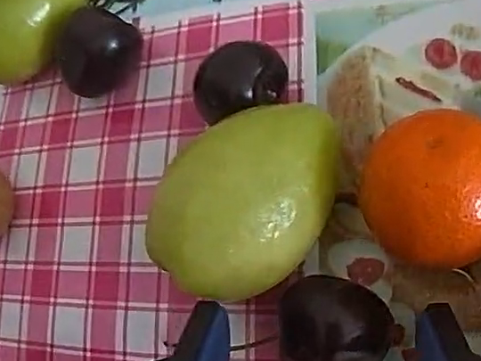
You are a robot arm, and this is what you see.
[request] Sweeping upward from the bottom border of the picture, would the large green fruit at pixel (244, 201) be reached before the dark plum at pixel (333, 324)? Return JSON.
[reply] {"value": "no"}
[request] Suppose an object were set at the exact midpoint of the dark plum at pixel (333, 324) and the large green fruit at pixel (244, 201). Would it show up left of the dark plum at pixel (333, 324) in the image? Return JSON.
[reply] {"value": "yes"}
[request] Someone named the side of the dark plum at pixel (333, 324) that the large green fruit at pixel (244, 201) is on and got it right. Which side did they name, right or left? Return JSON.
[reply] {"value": "left"}
